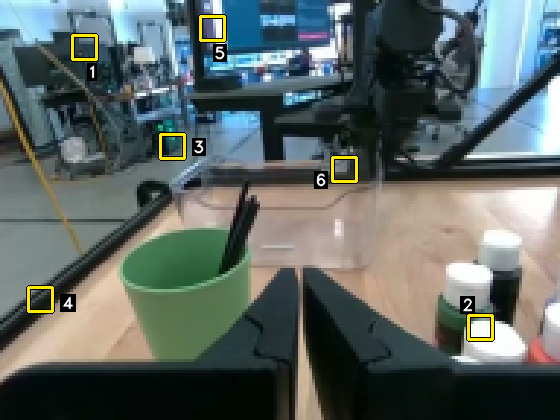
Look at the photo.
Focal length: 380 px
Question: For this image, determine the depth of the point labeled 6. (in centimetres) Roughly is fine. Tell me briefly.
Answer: About 74 cm from the camera.

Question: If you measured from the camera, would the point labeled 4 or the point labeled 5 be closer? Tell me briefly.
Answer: The point labeled 4 is closest.

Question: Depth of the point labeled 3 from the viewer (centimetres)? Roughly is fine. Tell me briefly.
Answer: Looks like 493 cm.

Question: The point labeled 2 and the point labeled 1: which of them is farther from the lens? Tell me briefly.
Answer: The point labeled 1 is further.

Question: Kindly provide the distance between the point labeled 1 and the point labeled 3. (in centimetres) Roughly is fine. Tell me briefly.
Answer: About 149 cm apart.

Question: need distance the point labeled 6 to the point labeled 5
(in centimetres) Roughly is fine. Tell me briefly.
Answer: Somewhere around 73 cm.

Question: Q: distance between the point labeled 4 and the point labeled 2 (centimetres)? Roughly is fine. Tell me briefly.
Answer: ~42 cm

